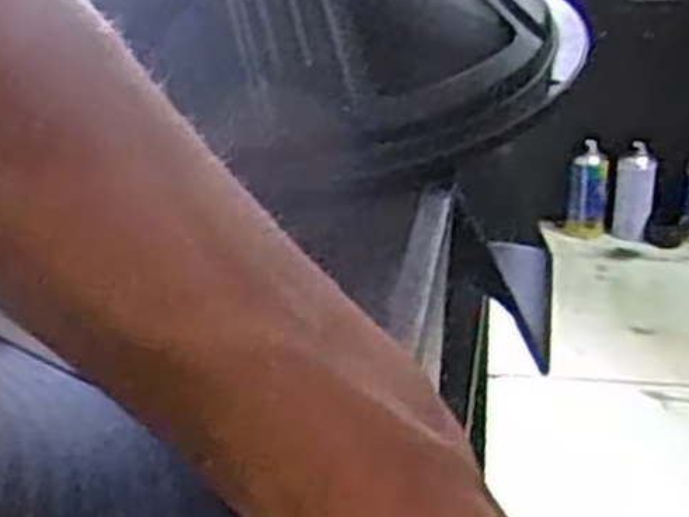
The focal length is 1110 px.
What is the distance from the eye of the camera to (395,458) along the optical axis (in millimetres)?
216

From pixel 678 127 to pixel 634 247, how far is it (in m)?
0.223

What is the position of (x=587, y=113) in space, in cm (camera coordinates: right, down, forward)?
(42.6, -26.0, 204.8)

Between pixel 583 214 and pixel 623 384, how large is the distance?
0.460m

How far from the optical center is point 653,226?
205.6 centimetres

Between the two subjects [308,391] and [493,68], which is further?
[493,68]

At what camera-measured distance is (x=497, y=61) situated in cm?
66.5

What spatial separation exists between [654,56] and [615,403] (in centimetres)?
66.0

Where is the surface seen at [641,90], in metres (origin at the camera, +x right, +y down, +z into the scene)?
(0.512, -0.294, 2.020)

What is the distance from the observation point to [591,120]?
204.1 cm

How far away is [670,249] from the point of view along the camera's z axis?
204.8cm

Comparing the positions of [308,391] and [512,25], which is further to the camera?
[512,25]

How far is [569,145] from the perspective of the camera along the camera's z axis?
82.27 inches

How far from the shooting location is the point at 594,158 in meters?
2.025

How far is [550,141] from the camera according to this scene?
82.13 inches

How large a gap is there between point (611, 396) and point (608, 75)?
0.609 m

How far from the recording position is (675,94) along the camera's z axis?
6.585 feet

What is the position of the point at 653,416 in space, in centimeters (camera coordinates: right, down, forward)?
(43.1, 22.2, 166.2)

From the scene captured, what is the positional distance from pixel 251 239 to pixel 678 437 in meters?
1.500

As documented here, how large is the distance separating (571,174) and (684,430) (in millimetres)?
587
